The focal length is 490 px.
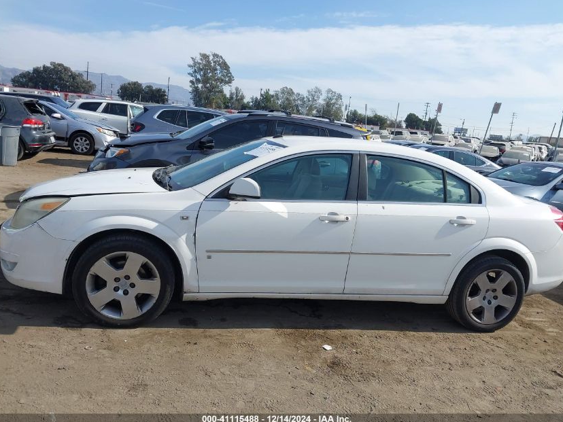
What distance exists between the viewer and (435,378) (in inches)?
143

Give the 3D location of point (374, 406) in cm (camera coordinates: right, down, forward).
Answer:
(61, 128, 323)

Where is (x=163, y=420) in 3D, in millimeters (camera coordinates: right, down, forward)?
(-694, 1231, 2882)

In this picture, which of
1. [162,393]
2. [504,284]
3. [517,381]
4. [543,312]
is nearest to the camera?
[162,393]

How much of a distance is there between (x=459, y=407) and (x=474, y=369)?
61 cm

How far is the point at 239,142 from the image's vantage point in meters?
7.47

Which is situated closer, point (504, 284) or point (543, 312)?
point (504, 284)

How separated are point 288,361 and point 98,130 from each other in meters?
12.6

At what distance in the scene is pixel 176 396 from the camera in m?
3.11

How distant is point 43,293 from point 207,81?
66.7 meters

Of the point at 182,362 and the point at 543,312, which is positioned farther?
the point at 543,312

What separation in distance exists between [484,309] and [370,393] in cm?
167

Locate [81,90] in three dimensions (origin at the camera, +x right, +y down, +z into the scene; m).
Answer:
(-30.86, -18.62, 75.68)

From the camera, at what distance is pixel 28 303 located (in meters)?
4.22

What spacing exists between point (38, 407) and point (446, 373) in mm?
2813

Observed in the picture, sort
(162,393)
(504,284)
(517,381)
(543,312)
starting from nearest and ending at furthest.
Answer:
(162,393) < (517,381) < (504,284) < (543,312)

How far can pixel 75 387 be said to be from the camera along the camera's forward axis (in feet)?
10.2

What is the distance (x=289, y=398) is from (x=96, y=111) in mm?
16250

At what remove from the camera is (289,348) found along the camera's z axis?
3875 mm

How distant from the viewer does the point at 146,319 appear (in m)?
3.92

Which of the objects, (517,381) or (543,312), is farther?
(543,312)

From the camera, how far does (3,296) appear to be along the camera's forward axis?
4282 millimetres

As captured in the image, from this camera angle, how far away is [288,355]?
3765 millimetres
